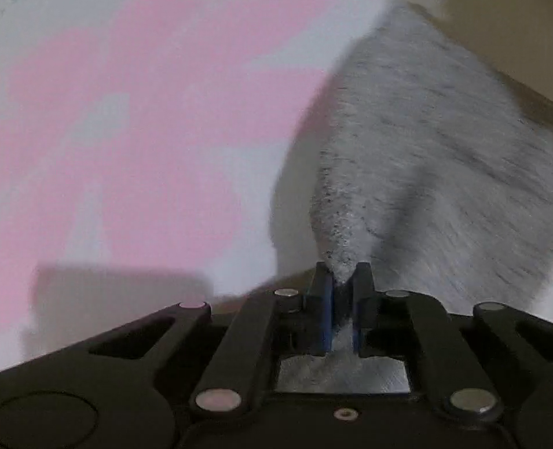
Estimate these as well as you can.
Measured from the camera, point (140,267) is 18 cm away.
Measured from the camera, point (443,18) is 17 cm away.
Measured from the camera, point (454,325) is 8 cm away.
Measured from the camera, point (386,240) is 14 cm away.
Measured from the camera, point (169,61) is 20 cm away.
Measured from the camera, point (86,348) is 8 cm away.
